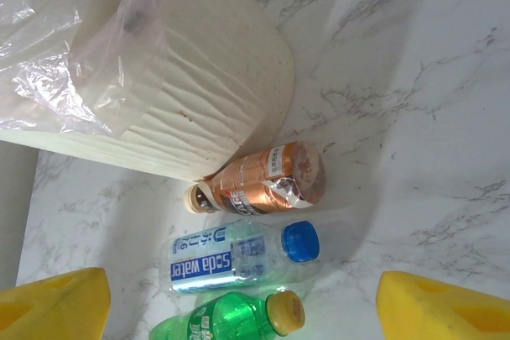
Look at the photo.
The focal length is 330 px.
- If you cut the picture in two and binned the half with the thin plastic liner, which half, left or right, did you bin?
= left
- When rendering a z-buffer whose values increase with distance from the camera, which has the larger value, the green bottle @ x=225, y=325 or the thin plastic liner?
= the green bottle
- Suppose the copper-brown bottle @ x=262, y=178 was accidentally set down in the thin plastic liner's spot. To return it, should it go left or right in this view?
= right
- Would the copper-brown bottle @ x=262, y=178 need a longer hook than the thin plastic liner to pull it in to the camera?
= yes
